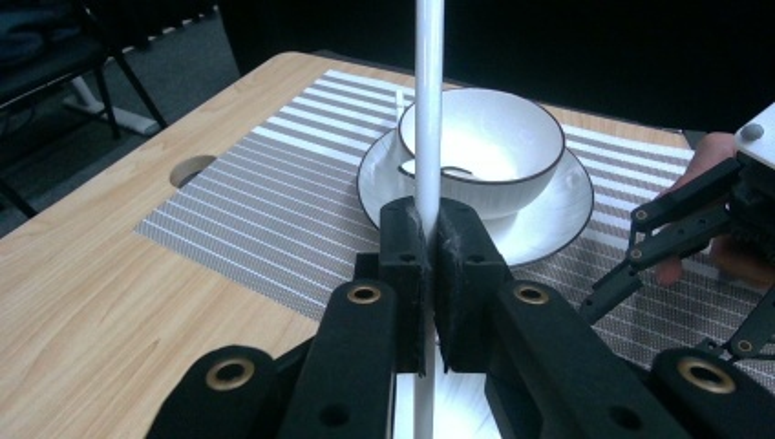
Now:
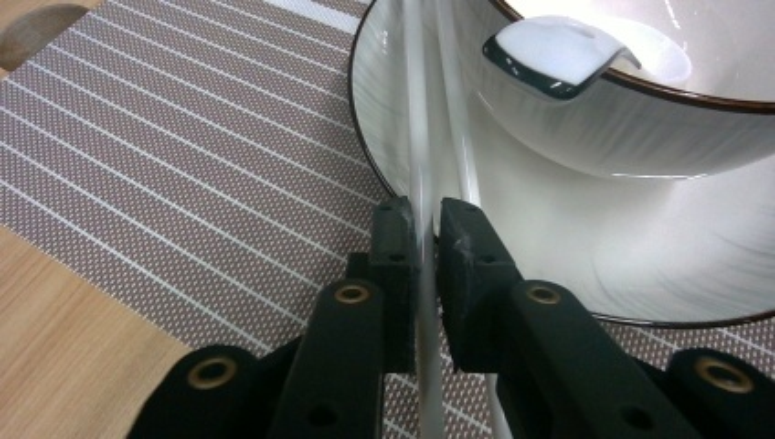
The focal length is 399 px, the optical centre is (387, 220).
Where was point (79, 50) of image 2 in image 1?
[215, 177]
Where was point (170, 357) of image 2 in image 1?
[273, 309]
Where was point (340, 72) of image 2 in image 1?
[351, 183]
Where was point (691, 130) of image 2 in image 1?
[477, 192]
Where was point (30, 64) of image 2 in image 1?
[189, 185]
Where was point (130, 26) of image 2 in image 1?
[240, 165]
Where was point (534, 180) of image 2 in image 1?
hidden
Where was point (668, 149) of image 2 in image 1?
[475, 200]
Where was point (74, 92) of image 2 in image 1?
[214, 197]
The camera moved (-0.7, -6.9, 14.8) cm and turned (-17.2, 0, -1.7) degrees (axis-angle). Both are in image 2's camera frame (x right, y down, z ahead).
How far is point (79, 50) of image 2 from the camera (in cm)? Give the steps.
Same point in image 1: (215, 177)
Lens distortion: small
Corrected for the turn = (215, 177) rotated by (17.2, 0, 1.7) degrees = (204, 42)
Disparity in x = 204 - 79 = 125 px
Pixels from centre = 204 - 387 = -183 px
Depth = (focal length × move right - pixels from centre × move ahead) / disparity = (399 × (-0.7) - (-183) × 14.8) / 125 = (-279.3 - (-2708.4)) / 125 = 2429.1 / 125 = 19.4 cm
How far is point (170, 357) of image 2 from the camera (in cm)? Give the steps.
Same point in image 1: (273, 309)
Lens distortion: small
Corrected for the turn = (273, 309) rotated by (17.2, 0, 1.7) degrees = (274, 184)
Disparity in y = 184 - 357 = -173 px
Pixels from centre = 184 - 220 = -36 px
Depth = (focal length × move down - pixels from centre × move ahead) / disparity = (399 × (-6.9) - (-36) × 14.8) / (-173) = (-2753.1 - (-532.8)) / (-173) = -2220.3 / (-173) = 12.8 cm
